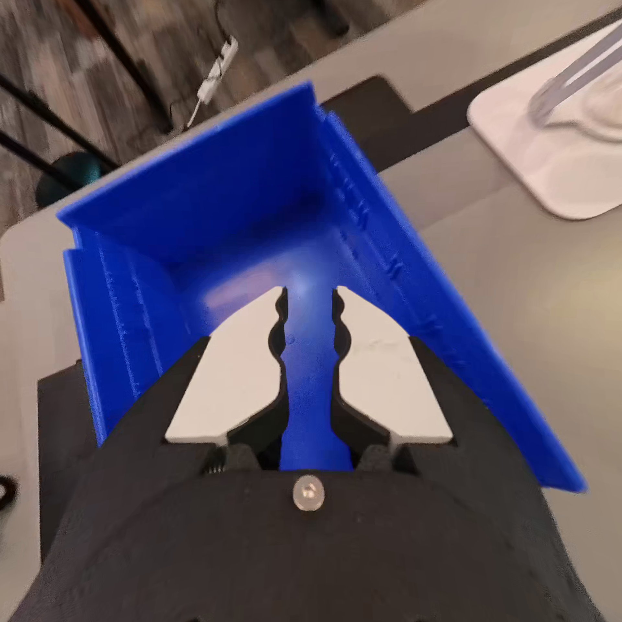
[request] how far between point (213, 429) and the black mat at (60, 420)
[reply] 0.319 meters
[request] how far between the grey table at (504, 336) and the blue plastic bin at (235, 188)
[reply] 0.267 meters
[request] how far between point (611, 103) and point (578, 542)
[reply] 0.371 meters
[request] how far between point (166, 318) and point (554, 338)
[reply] 0.337 meters
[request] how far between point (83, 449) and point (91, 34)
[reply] 2.592 meters
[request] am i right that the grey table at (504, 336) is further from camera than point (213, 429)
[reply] yes
